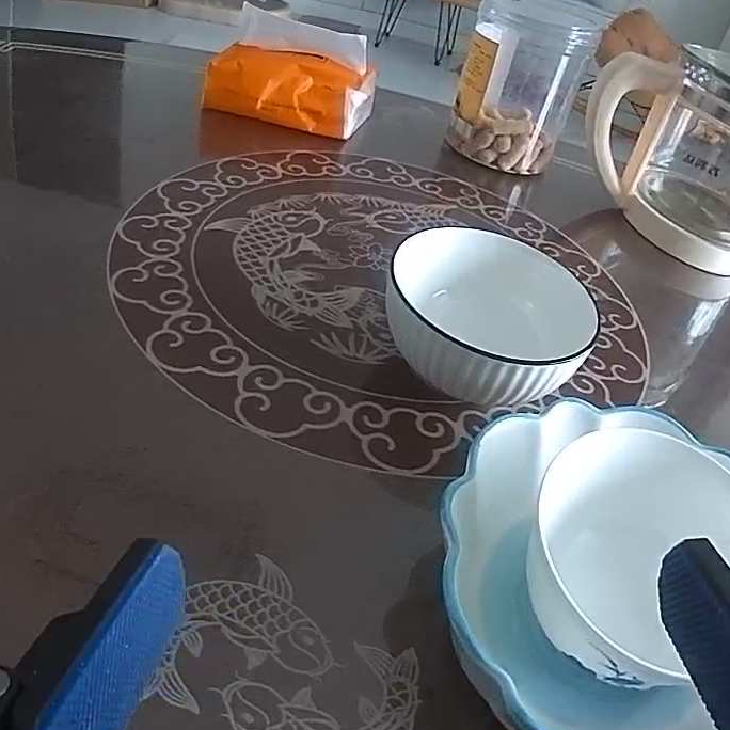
**To narrow the gap between the cream handle seen at (624,74) and the orange tissue pack seen at (287,74) by nudging only the orange tissue pack seen at (287,74), which side of the orange tissue pack seen at (287,74) do you touch, right or left, in the camera's view?**
Left.

**If the orange tissue pack seen at (287,74) were nudged slightly leftward in the image, would it get farther sideways from the cream handle seen at (624,74)?**
Yes.

